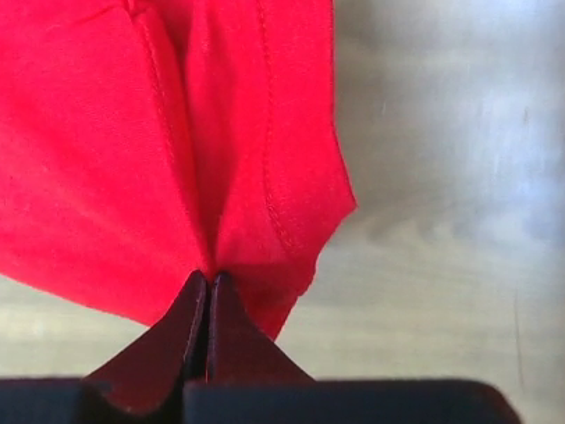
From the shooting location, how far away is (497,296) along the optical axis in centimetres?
18.7

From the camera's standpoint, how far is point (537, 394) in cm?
19.7

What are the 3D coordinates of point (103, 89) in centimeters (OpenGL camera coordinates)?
(-6.0, 4.1, -17.9)

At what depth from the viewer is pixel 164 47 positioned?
17.3cm

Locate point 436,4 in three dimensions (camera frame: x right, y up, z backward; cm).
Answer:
(4.4, 5.9, -16.0)

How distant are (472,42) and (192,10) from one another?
0.278 feet

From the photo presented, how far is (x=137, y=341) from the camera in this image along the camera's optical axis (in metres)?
0.09

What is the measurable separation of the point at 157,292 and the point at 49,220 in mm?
49

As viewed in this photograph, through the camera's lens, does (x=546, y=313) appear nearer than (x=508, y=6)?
No

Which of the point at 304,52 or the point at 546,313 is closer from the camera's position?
the point at 304,52

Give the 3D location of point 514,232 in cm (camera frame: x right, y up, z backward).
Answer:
(7.3, -0.7, -17.9)

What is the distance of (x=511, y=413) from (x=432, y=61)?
0.15m

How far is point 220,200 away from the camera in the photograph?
6.84 inches

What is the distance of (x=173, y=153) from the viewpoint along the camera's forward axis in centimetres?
17.4

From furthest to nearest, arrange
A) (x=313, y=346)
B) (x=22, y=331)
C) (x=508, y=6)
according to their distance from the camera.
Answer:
(x=22, y=331), (x=313, y=346), (x=508, y=6)

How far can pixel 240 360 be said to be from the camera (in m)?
0.09

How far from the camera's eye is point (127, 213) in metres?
0.18

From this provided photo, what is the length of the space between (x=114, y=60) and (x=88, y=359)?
0.13 m

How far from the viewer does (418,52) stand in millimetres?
165

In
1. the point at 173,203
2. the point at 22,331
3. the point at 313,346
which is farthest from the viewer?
the point at 22,331

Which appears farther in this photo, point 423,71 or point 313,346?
point 313,346

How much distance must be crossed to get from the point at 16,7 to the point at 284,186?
0.11m
